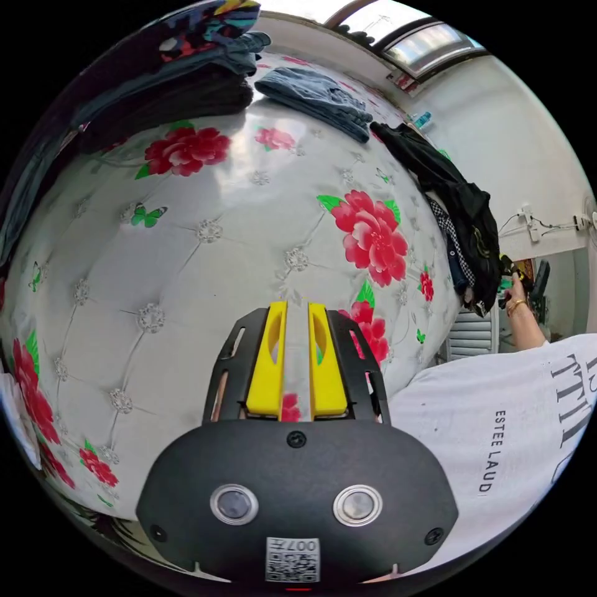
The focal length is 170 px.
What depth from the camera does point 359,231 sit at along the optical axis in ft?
1.072

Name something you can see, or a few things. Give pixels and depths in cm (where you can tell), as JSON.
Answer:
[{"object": "bed", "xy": [205, 261], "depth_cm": 21.0}, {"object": "person", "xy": [516, 410]}, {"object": "folded blue garment", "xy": [317, 97]}]

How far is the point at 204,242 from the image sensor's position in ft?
0.693

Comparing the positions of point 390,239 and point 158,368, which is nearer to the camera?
point 158,368

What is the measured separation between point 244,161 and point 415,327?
1.689ft

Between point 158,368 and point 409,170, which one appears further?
point 409,170

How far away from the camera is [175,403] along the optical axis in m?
0.172

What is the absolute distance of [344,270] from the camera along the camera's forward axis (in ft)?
0.975

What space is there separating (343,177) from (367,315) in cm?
31.8

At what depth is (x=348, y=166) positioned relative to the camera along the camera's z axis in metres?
0.356

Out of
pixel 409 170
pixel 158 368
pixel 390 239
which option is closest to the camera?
pixel 158 368

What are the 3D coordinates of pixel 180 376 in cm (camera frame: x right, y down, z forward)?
(-15.4, 9.3, 18.1)

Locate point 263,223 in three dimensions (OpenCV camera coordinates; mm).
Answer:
(-56, -122, 248)

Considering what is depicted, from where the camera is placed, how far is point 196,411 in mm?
182

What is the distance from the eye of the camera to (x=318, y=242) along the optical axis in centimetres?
28.3

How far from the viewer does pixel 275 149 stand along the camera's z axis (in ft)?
0.903

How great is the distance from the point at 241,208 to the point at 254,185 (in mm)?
55

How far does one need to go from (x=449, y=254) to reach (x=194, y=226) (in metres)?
0.848
